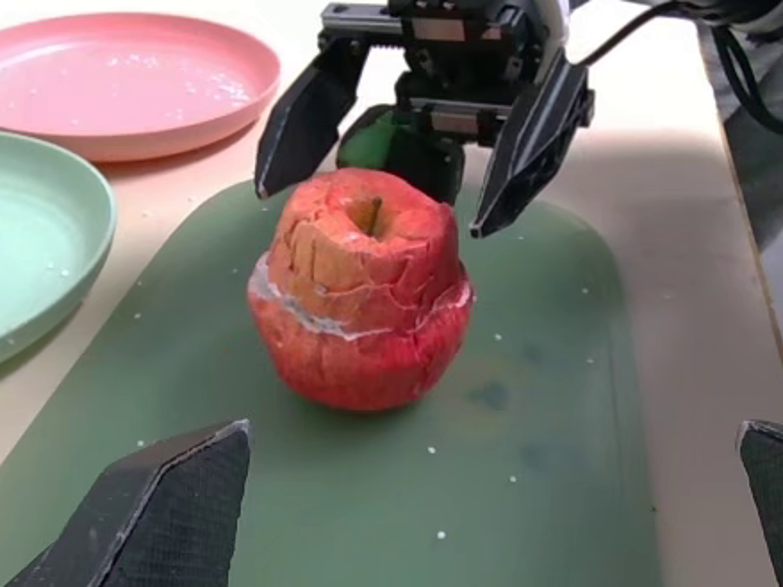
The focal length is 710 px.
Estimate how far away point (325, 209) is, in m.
0.213
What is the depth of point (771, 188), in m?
0.846
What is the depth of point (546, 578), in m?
0.205
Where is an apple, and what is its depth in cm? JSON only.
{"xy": [364, 291], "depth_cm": 20.4}
